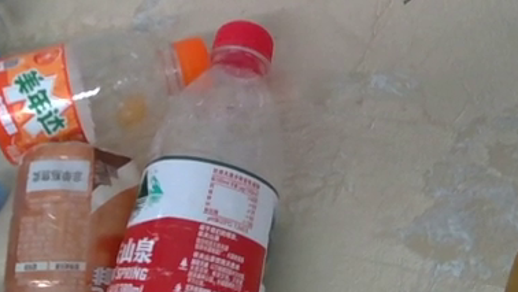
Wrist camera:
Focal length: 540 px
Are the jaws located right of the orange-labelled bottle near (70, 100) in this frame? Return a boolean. true
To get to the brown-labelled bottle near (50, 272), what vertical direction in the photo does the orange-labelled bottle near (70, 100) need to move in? down
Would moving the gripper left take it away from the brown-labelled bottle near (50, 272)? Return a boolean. false
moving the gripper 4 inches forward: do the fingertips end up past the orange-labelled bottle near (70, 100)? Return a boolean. false
